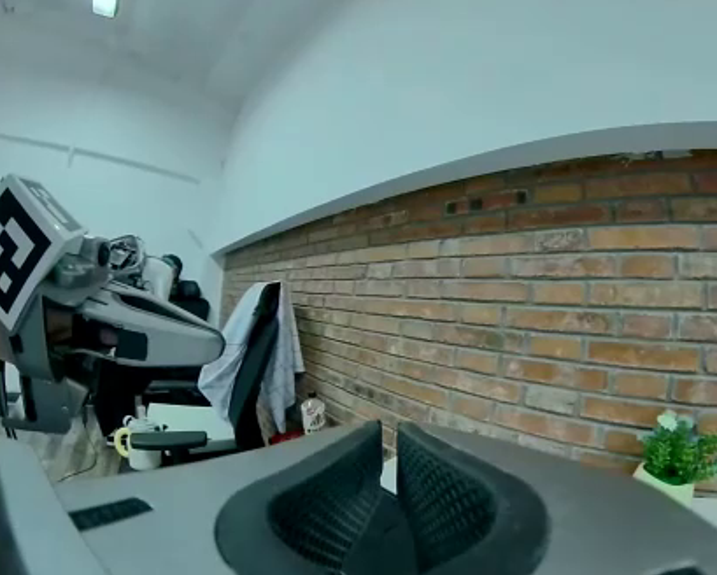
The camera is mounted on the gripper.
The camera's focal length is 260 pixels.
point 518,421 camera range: 51.3 cm
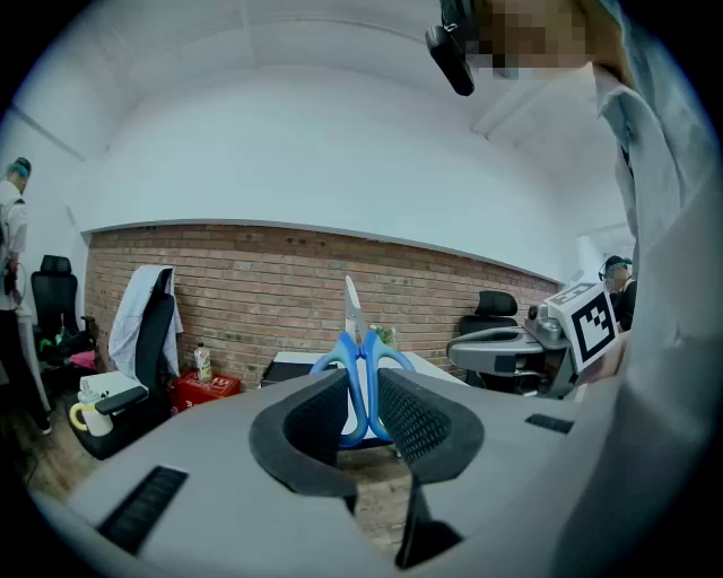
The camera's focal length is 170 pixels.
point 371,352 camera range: 12.5 cm
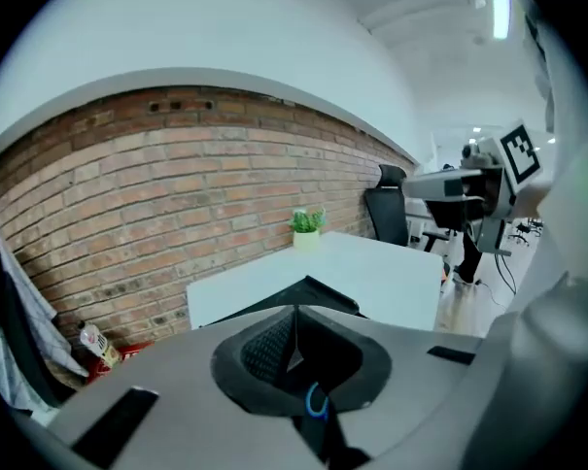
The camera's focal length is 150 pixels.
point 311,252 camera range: 66.3 cm
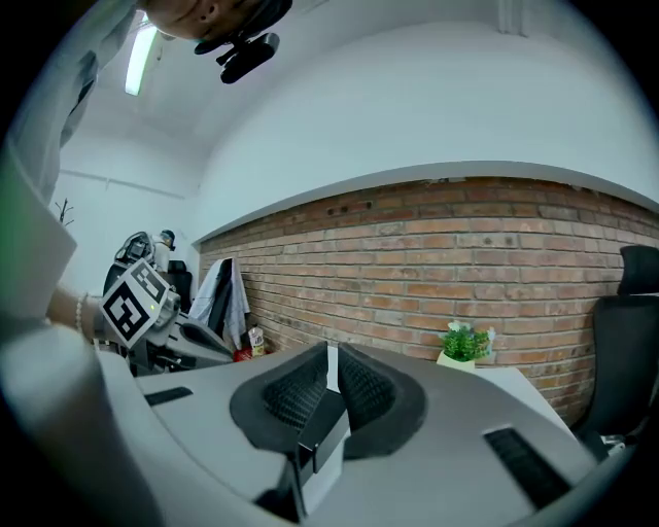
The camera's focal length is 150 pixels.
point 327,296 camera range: 73.8 cm
